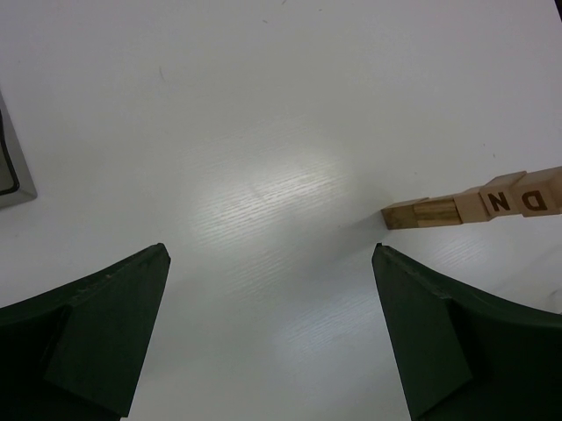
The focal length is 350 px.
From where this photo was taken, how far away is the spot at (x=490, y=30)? In camera coordinates, the spot at (x=490, y=30) has a depth of 0.580 meters.
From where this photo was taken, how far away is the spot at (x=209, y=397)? In camera coordinates, the spot at (x=209, y=397) has a depth of 0.353 meters.
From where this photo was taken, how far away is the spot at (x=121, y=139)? In camera coordinates, the spot at (x=121, y=139) has a depth of 0.349 meters.
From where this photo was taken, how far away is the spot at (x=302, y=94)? In camera coordinates, the spot at (x=302, y=94) has a depth of 0.432 meters.
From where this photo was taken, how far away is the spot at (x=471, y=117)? In camera coordinates, the spot at (x=471, y=117) has a depth of 0.540 meters.
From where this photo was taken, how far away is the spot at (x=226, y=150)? In camera coordinates, the spot at (x=226, y=150) has a depth of 0.389 meters.
